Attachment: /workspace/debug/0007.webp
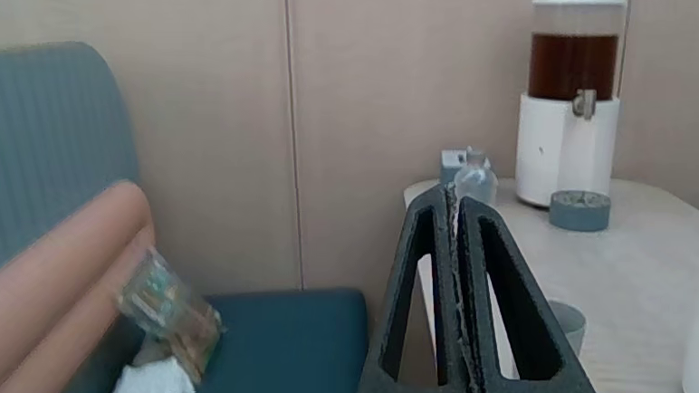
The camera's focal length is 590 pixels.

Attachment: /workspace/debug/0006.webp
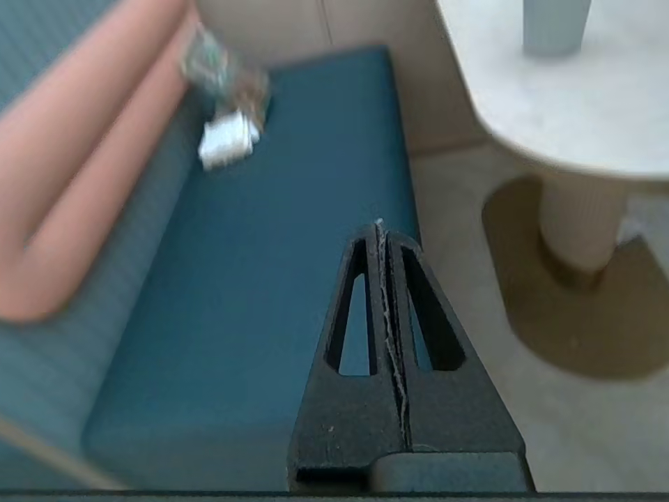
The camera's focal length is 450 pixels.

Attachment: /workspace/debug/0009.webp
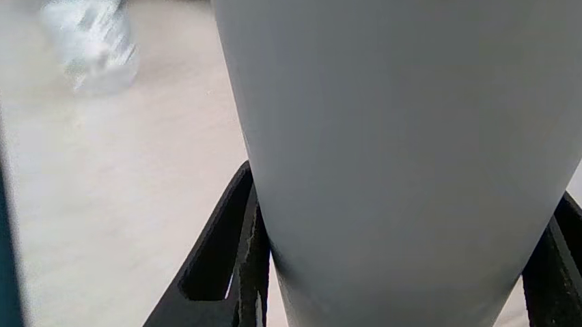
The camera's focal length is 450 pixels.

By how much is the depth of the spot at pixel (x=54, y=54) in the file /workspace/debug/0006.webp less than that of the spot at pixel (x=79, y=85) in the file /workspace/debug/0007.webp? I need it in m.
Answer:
0.47 meters
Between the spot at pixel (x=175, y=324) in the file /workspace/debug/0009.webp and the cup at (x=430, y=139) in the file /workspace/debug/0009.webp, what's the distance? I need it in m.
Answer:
0.05 meters
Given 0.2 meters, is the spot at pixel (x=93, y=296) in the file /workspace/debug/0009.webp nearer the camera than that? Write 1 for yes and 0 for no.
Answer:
0
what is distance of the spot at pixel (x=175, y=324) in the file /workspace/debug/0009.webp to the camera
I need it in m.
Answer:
0.08 meters
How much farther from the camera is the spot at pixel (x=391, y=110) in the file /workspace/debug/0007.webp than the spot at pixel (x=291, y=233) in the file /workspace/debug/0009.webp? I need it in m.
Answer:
1.43 meters
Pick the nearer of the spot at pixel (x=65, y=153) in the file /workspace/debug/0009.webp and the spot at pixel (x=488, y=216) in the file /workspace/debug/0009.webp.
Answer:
the spot at pixel (x=488, y=216) in the file /workspace/debug/0009.webp
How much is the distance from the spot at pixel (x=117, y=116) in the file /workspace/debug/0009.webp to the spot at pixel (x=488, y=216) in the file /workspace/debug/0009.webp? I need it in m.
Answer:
0.44 meters
